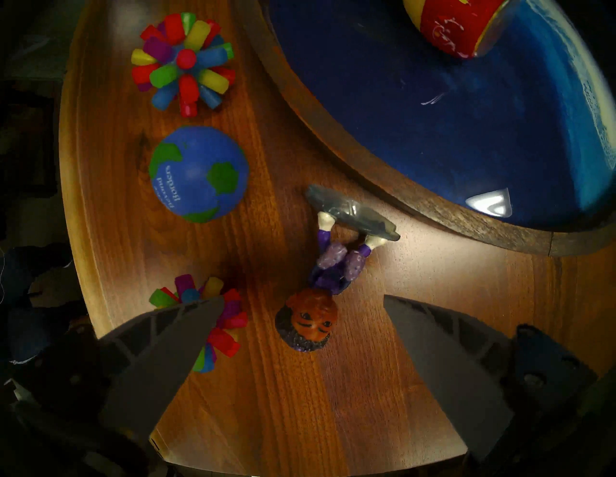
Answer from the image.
[request] How far does the camera sit from the spot at pixel (177, 308)?
[reply] 8.5 centimeters
[request] Need depth of the spot at pixel (150, 262) from the camera.
[reply] 21.2 centimeters
[request] Is it more than 40 centimeters from the camera to the spot at pixel (77, 222)? Return a boolean.
[reply] False
[request] dist the spot at pixel (77, 222) to the spot at pixel (326, 265)?
[reply] 28.3 centimeters
